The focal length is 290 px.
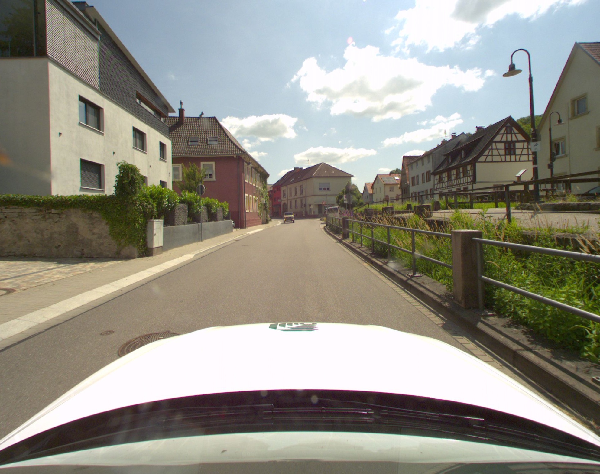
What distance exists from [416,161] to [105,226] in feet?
182

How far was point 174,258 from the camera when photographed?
383 inches

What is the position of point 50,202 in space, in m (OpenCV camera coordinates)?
(-7.87, -1.07, 8.88)

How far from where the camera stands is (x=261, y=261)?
912 centimetres

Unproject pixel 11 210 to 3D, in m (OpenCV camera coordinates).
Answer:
(-8.90, -0.81, 8.66)

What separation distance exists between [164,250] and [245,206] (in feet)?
57.8

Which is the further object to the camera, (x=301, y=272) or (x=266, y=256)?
(x=266, y=256)

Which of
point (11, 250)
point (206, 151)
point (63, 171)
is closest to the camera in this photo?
point (11, 250)

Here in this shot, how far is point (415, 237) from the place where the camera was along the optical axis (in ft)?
26.3

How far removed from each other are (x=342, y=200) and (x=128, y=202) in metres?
33.7

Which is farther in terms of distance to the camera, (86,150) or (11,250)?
(86,150)

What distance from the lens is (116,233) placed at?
9.58m

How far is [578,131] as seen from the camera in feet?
72.1

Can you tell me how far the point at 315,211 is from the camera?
62680 mm

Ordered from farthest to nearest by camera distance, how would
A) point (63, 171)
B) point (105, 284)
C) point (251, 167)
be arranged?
point (251, 167) → point (63, 171) → point (105, 284)

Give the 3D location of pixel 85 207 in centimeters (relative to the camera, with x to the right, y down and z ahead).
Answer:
(-695, -94, 922)

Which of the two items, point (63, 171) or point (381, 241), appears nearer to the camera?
point (381, 241)

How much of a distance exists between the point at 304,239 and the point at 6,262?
12.1 metres

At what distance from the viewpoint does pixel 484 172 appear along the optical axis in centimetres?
3592

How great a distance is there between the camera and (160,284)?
6406mm

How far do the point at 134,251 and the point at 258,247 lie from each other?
16.3 feet

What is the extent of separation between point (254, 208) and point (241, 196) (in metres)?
6.41

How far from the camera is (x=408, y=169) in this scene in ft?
203
